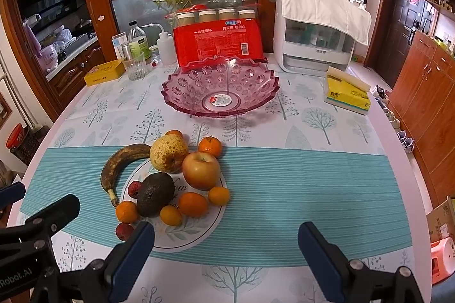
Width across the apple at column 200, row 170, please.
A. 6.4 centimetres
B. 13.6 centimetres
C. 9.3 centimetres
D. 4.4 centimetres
A
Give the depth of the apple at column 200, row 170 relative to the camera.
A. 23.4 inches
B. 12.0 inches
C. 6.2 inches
B
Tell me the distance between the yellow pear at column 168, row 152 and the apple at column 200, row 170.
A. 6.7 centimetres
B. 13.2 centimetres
A
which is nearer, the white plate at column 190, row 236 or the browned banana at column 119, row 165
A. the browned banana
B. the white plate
B
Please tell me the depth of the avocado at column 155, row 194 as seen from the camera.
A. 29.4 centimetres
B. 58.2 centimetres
A
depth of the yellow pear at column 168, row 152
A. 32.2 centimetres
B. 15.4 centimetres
A
